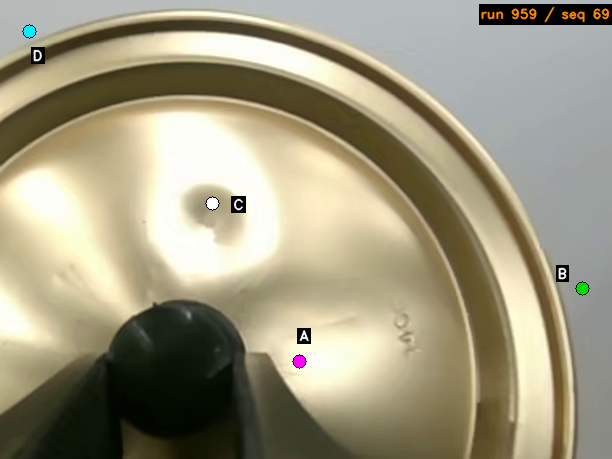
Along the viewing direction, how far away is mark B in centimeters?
50.3 cm
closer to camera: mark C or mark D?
Mark C
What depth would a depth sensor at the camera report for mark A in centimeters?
15.1 cm
